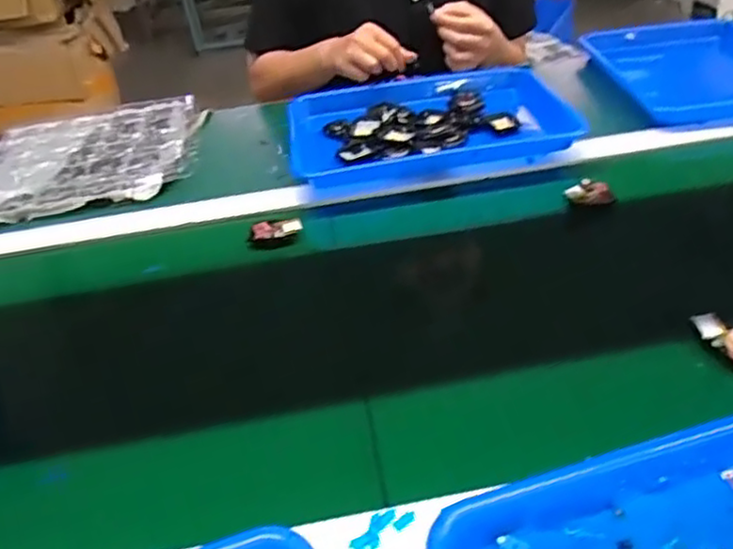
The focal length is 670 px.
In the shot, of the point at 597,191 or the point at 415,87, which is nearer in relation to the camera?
the point at 597,191

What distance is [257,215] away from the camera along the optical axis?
71.2 cm

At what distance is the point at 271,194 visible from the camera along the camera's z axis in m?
0.717

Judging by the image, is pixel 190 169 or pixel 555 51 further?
pixel 555 51

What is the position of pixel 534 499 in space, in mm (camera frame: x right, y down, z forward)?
(100, 134, 393)

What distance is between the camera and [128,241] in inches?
26.92

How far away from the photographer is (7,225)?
749mm

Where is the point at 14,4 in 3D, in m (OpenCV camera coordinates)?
(-0.869, -0.669, 1.672)

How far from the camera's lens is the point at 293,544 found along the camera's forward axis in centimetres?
37.0

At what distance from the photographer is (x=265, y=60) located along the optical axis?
1019 millimetres

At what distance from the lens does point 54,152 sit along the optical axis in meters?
0.858

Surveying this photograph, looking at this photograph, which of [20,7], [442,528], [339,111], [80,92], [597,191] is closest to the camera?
[442,528]

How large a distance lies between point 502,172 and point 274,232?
263mm

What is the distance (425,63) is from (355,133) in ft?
1.027

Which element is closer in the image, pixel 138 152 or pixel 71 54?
pixel 138 152

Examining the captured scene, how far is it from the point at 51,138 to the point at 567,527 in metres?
0.804

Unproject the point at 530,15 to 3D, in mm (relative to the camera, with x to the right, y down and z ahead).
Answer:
(260, -412, 1047)

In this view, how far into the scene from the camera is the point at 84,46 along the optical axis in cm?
181.1

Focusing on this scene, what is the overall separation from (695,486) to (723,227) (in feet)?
3.011

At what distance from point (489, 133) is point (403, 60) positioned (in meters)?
0.187

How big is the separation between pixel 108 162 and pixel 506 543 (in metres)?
0.673

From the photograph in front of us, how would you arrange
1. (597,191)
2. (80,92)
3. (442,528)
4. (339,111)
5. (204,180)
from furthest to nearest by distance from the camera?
1. (80,92)
2. (339,111)
3. (204,180)
4. (597,191)
5. (442,528)

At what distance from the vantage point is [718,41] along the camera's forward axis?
3.162 feet
